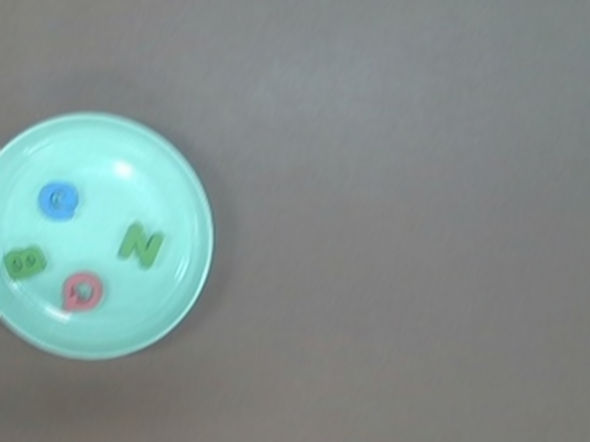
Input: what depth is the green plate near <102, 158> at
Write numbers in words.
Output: Fifty-eight centimetres
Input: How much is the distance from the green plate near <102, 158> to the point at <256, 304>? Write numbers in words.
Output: Eighteen centimetres
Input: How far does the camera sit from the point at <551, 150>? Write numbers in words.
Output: Sixty-four centimetres
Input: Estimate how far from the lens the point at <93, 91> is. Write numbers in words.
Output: Fifty-eight centimetres
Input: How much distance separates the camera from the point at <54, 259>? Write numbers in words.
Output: Fifty-eight centimetres
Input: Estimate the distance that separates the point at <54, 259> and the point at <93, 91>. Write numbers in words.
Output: Fourteen centimetres
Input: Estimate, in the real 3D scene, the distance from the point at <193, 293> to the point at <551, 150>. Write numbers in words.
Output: Thirty-two centimetres
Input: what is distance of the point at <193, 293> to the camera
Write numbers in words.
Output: Fifty-eight centimetres
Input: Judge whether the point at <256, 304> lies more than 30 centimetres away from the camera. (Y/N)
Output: Y
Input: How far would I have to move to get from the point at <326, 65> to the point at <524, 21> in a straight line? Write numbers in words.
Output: Sixteen centimetres
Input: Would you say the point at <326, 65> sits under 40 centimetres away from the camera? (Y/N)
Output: N
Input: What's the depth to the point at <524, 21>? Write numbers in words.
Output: Sixty-three centimetres
